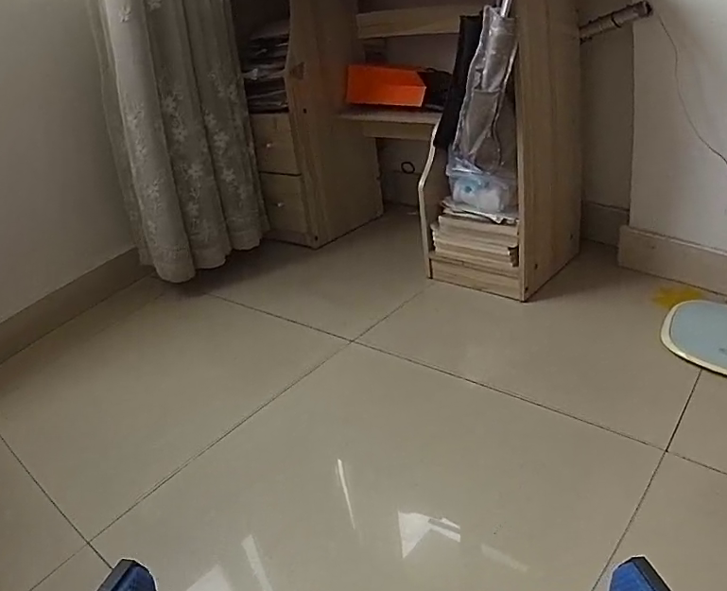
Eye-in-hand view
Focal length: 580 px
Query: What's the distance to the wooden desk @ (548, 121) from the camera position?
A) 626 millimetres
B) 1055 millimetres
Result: B
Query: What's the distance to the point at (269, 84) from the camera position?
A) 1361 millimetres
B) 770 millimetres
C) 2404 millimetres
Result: A
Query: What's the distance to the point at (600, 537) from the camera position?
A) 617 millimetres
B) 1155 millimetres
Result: A
